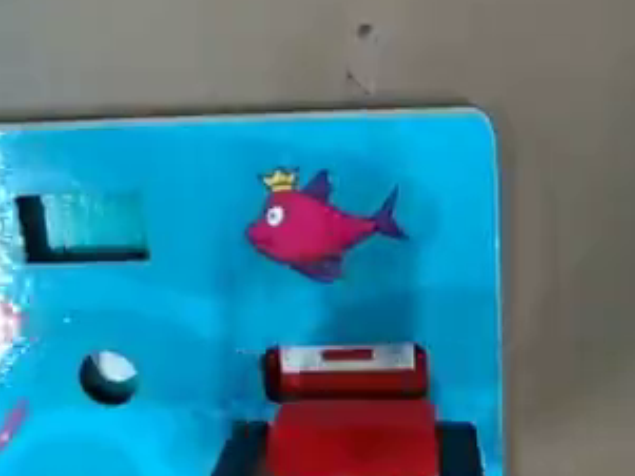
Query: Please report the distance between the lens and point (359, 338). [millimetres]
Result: 166
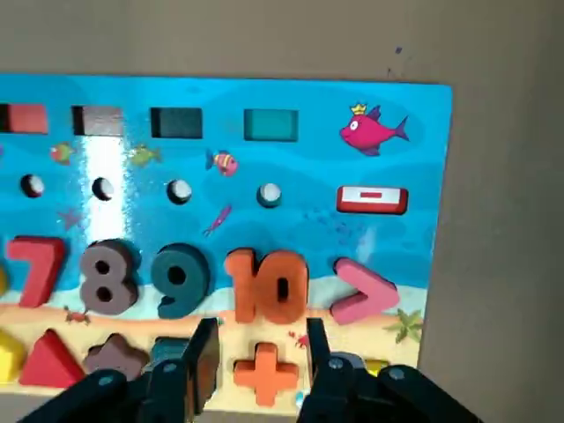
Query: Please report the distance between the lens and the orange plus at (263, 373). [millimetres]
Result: 181
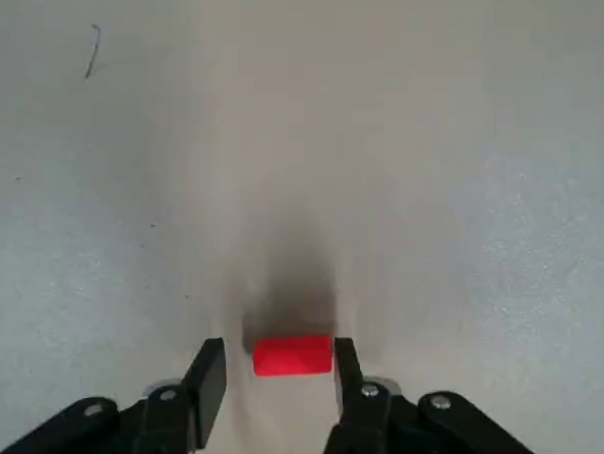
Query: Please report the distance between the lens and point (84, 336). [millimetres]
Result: 170
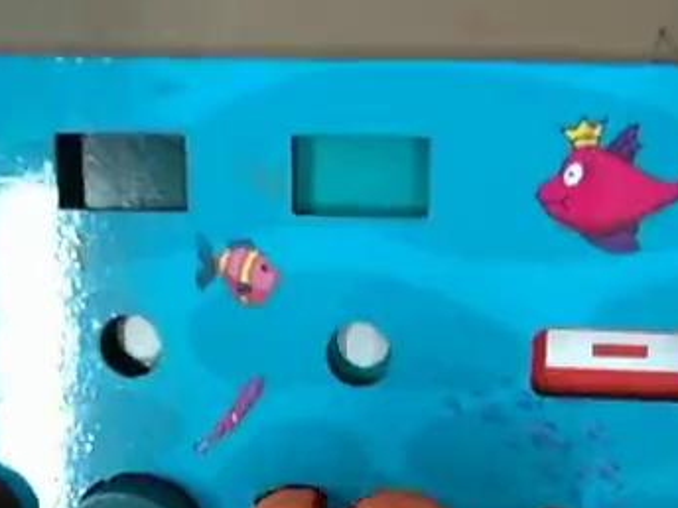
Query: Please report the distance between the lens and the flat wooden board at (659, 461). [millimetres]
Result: 135
